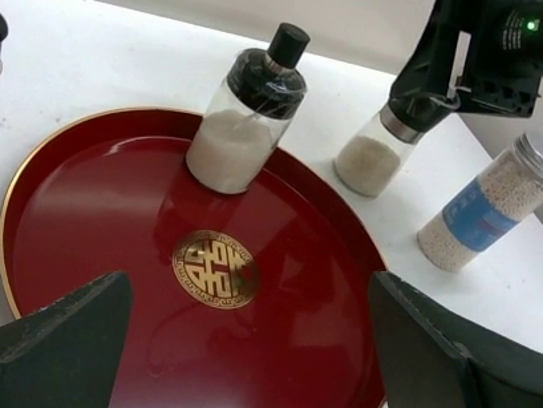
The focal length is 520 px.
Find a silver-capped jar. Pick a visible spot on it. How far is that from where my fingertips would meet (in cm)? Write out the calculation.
Where the fingertips would meet: at (247, 284), depth ≈ 14.9 cm
Silver-capped jar: at (522, 178), depth ≈ 45.1 cm
Ahead = object depth - fingertip depth = 45.1 - 14.9 = 30.2 cm
Right of the fingertips ≈ 23.1 cm
Down from the fingertips ≈ -5.8 cm
Distance = sqrt(ahead^2 + right^2 + down^2) = sqrt(30.2^2 + 23.1^2 + (-5.8)^2) = 38.5 cm
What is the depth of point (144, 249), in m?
0.37
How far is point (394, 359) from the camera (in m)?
0.12
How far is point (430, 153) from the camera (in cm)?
69.2
